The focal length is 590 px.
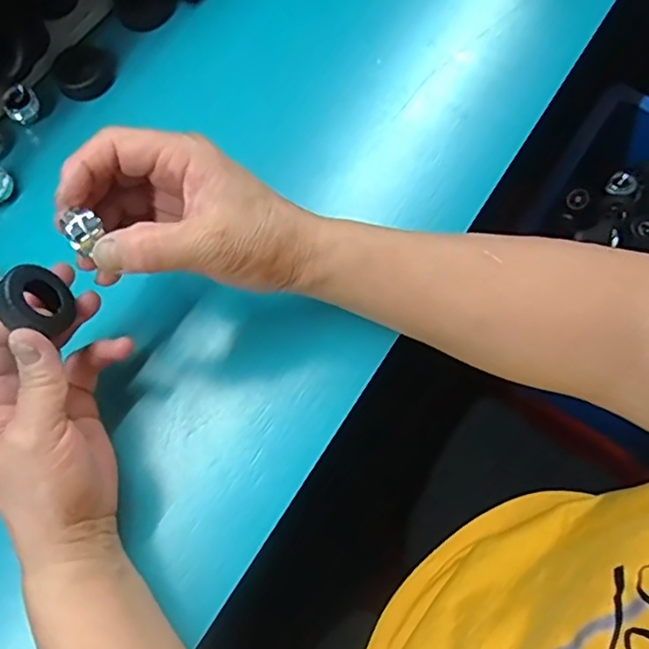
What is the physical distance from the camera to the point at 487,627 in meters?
0.377

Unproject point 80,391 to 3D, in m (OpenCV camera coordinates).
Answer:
(-0.136, 0.038, 0.317)

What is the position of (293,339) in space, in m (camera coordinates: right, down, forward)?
(-0.025, 0.013, 0.465)

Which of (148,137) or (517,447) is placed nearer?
(148,137)

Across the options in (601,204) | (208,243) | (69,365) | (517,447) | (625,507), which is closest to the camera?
(208,243)

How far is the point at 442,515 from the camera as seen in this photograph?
1.826ft

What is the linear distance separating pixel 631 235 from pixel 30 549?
0.656 meters

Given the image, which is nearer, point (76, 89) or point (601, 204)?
point (76, 89)

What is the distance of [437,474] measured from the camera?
0.562 metres

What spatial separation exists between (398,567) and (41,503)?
0.384m

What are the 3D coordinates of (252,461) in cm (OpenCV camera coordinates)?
(-4.2, 8.0, 33.6)

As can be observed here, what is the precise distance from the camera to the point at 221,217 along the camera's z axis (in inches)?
11.37

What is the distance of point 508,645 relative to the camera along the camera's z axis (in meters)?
0.353

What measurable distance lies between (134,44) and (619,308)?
398 mm

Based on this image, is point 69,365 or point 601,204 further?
point 601,204

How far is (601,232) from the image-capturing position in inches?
26.37

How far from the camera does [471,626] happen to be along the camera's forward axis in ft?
1.263

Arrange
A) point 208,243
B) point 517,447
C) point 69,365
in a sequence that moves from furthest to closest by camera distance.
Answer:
point 517,447
point 69,365
point 208,243

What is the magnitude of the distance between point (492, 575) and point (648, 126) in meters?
0.510

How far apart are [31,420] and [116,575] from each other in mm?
88

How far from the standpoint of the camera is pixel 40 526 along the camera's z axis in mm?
263

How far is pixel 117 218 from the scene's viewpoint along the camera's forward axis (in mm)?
316

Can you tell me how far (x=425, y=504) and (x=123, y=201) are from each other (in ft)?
1.300
